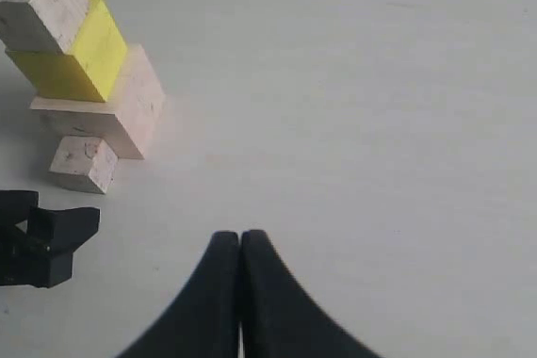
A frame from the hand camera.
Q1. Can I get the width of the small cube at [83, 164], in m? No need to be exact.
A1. 0.05 m

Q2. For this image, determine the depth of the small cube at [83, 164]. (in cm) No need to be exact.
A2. 41 cm

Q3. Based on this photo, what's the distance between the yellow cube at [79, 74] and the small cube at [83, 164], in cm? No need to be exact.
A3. 9 cm

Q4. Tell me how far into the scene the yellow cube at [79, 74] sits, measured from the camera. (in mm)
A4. 359 mm

